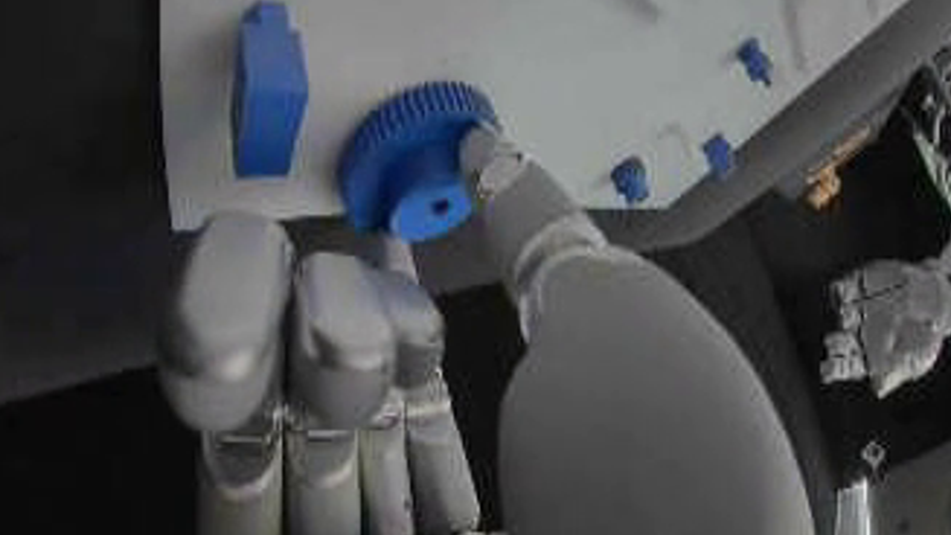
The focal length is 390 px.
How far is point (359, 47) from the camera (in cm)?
9.1
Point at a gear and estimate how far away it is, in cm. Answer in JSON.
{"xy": [411, 158], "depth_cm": 11.7}
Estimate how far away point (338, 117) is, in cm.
10.8
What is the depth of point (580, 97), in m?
0.15
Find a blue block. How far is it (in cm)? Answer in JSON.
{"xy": [269, 91], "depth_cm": 6.2}
